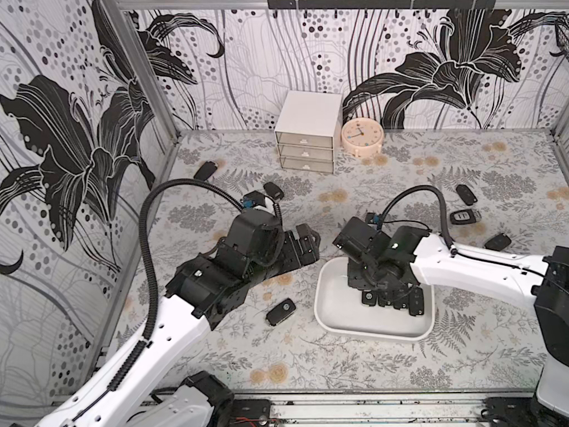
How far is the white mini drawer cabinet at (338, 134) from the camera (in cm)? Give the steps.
Opposite edges: (334, 174), (341, 94)
Actual span ≈ 22.1 cm
Apparent span = √((341 - 334)² + (174 - 94)²) = 80 px
Focal length ≈ 410 px
Distance = focal length · actual span / apparent span = 410 · 22.1 / 80 = 113.3 cm
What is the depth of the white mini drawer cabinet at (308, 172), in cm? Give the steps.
Opposite edges: (281, 169), (334, 174)
Actual span ≈ 15.5 cm
Apparent span = √((334 - 281)² + (174 - 169)²) = 53 px
Distance = focal length · actual span / apparent span = 410 · 15.5 / 53 = 119.9 cm
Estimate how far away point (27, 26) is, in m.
0.699
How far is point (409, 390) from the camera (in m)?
0.797
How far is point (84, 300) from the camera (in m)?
0.871
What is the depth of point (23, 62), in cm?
68.9
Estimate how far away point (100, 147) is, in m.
0.915
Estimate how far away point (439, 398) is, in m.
0.785
